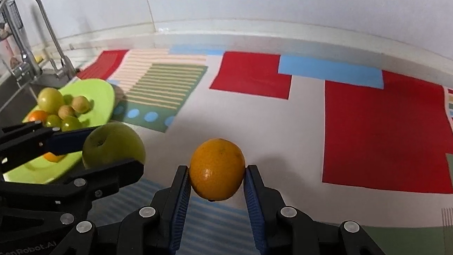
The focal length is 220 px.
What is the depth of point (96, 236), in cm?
6.3
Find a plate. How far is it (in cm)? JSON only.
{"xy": [39, 170], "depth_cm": 20.7}
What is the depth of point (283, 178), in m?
0.181
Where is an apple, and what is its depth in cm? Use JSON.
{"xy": [113, 141], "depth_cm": 13.4}
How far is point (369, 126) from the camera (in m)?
0.200
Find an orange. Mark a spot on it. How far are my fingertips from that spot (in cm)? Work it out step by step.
Where the fingertips would meet: pixel (218, 172), depth ≈ 12.9 cm
Orange: pixel (216, 171), depth ≈ 10.7 cm
Ahead = object depth - fingertip depth = 10.7 - 12.9 = -2.2 cm
Right of the fingertips ≈ -0.1 cm
Down from the fingertips ≈ -0.7 cm
Straight-line distance = √(ahead² + right² + down²) = √((-2.2)² + (-0.1)² + (-0.7)²) = 2.3 cm
